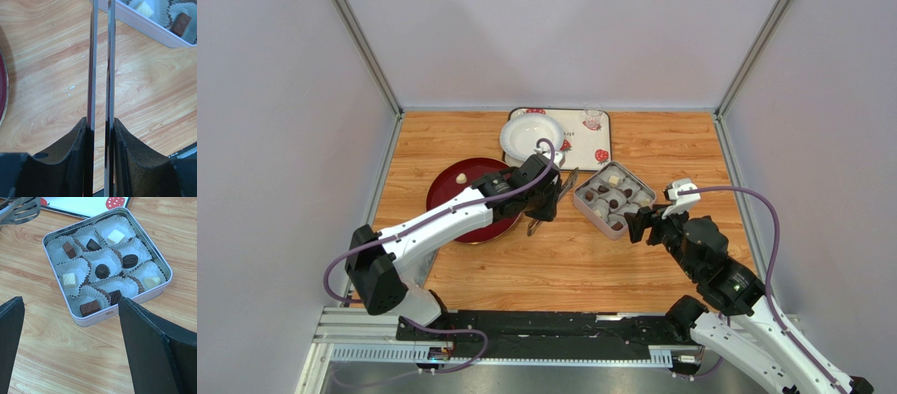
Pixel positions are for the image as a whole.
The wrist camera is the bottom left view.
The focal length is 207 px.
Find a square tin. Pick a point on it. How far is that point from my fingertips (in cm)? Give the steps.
Where the fingertips would meet: at (70, 302), depth ~ 14.9 cm
Square tin: at (81, 223), depth ~ 40.8 cm
Ahead = object depth - fingertip depth = 40.8 - 14.9 = 25.9 cm
Right of the fingertips ~ 1.9 cm
Down from the fingertips ~ -12.5 cm
Distance = sqrt(ahead**2 + right**2 + down**2) = sqrt(25.9**2 + 1.9**2 + (-12.5)**2) = 28.8 cm
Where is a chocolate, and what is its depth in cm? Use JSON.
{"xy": [103, 270], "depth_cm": 38.6}
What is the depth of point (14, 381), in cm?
34.5
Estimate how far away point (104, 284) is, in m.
0.38
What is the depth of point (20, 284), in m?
0.42
